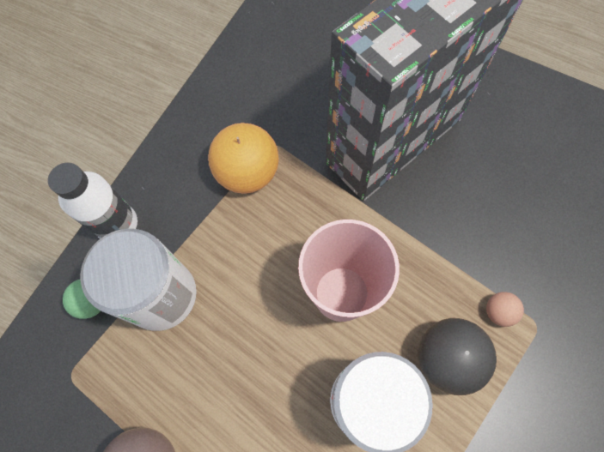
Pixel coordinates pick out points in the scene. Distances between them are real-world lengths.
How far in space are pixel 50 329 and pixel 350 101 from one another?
377 millimetres

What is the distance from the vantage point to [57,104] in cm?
167.0

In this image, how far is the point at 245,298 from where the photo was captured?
0.512 m

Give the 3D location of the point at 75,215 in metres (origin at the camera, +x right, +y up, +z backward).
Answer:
(-0.209, 0.010, -0.459)

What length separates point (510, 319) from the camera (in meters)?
0.470

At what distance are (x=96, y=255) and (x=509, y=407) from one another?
40.2cm

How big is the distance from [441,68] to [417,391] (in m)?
0.250

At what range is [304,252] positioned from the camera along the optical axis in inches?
16.16

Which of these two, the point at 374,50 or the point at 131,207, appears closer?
the point at 374,50

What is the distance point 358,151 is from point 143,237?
20.8 cm

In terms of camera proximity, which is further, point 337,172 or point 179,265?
point 337,172

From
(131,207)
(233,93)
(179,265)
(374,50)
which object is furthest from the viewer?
(233,93)

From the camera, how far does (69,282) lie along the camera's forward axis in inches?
20.63

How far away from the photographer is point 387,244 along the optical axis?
0.413m

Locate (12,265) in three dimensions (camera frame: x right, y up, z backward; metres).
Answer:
(-0.866, -0.118, -1.487)

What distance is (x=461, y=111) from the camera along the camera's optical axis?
548 mm

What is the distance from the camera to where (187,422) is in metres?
0.474
